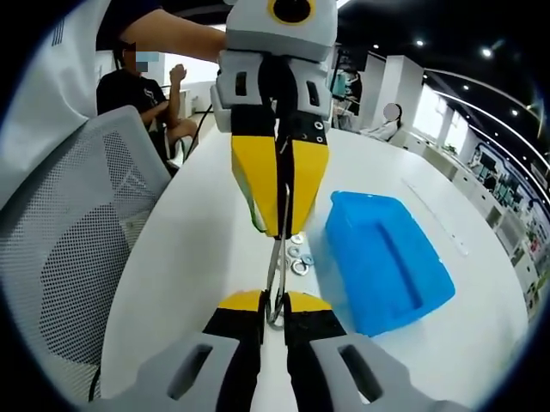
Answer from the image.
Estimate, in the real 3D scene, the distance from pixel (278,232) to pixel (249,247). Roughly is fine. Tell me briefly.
0.13 m or so.

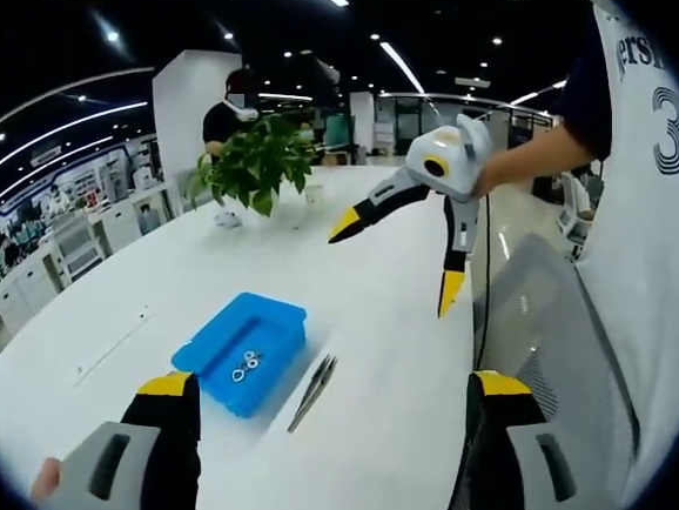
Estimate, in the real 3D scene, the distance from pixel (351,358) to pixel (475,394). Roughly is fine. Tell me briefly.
0.25 m or so.

